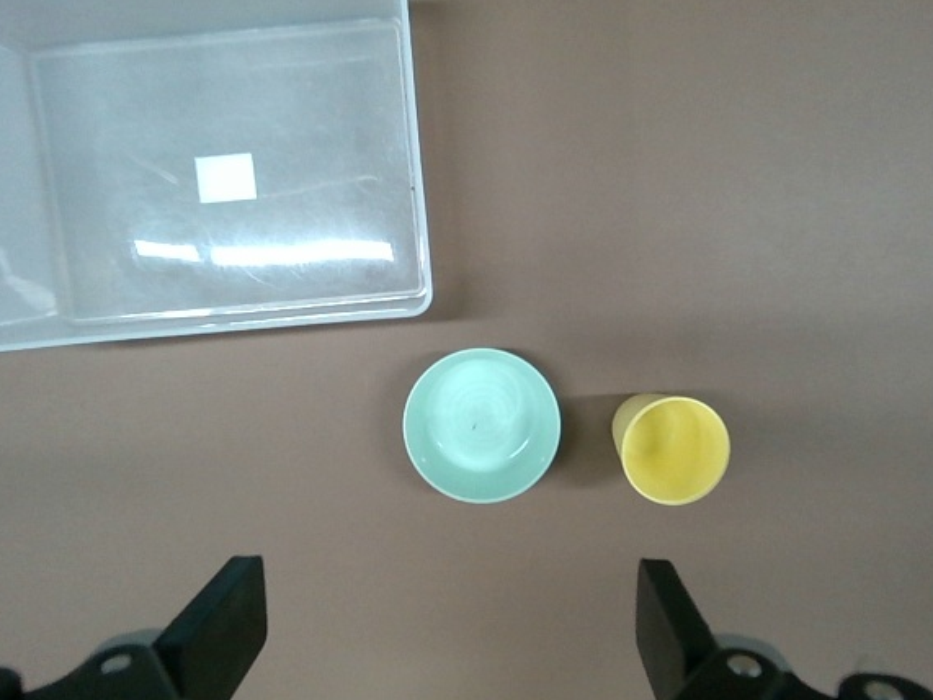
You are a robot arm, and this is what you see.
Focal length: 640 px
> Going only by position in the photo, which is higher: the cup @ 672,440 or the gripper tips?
the cup @ 672,440
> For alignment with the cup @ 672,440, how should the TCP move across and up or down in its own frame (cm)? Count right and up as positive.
[16, -4]
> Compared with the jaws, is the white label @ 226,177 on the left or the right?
left
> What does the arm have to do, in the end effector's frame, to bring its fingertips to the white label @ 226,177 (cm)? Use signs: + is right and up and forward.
[-20, 17, 35]
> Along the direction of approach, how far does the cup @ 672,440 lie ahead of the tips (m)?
0.35
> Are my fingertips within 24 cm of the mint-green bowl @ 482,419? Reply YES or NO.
NO
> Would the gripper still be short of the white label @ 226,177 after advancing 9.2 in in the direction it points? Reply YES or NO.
YES
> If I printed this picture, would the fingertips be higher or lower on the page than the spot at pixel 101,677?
higher
